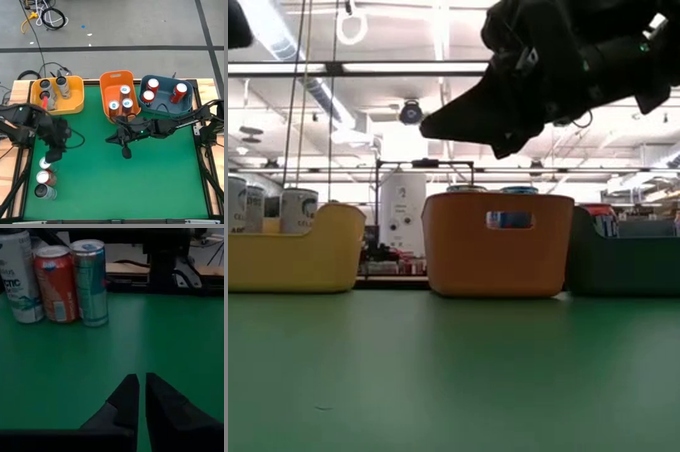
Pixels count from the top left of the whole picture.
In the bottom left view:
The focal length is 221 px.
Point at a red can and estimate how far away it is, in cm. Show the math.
Pixel: (56, 284)
Edges: (51, 246), (59, 321)
Apparent span = sqrt((59 - 51)^2 + (321 - 246)^2) = 75 px
Actual span: about 12.6 cm
Distance from the camera = focal length * actual span / apparent span = 221 * 12.6 / 75 = 37.1 cm
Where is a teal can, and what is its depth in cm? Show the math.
Pixel: (91, 282)
Edges: (87, 240), (98, 326)
Apparent span = sqrt((98 - 87)^2 + (326 - 240)^2) = 87 px
Actual span: about 14.0 cm
Distance from the camera = focal length * actual span / apparent span = 221 * 14.0 / 87 = 35.6 cm
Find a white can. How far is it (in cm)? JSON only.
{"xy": [16, 276], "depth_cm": 34.3}
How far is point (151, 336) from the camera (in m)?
0.372
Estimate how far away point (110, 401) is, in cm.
7.4
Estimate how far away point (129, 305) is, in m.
0.452
